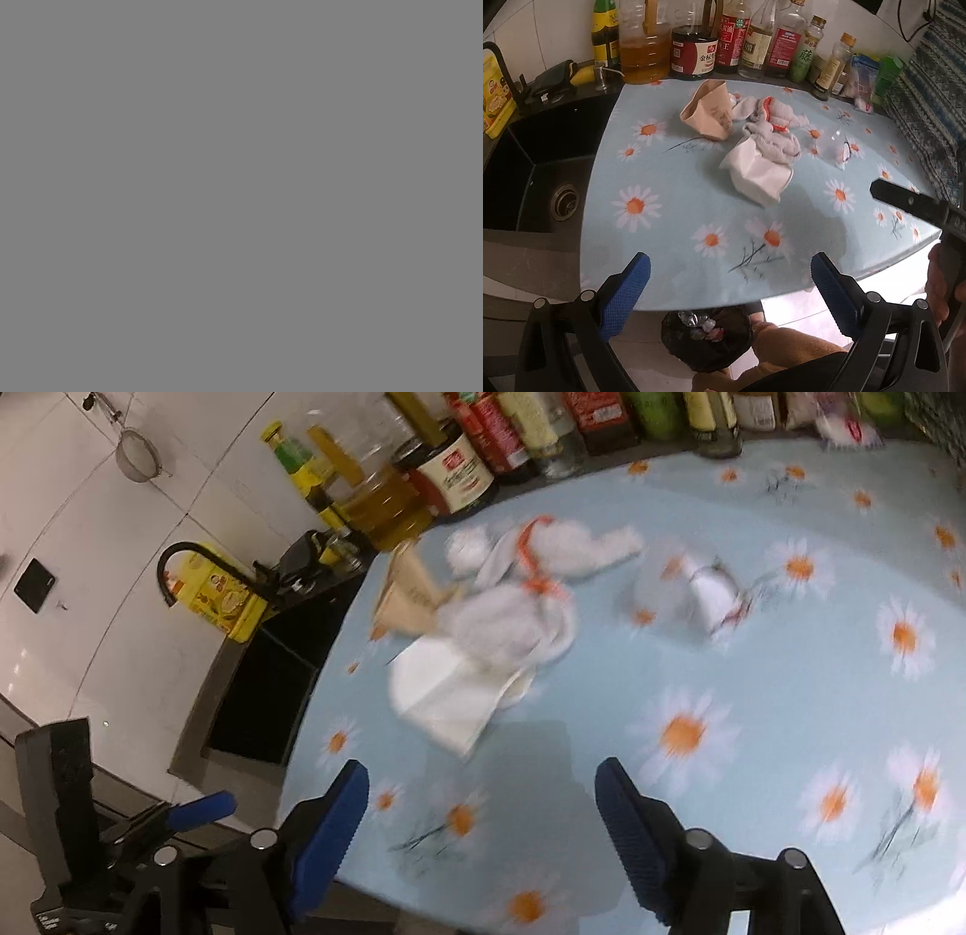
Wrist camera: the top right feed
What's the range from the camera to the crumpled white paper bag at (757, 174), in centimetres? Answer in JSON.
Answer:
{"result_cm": 22.8}
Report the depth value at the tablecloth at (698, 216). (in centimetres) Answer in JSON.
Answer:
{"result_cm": 23.8}
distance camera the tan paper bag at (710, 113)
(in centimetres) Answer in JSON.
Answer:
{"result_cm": 26.3}
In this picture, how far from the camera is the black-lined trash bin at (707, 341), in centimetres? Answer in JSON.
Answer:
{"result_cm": 52.7}
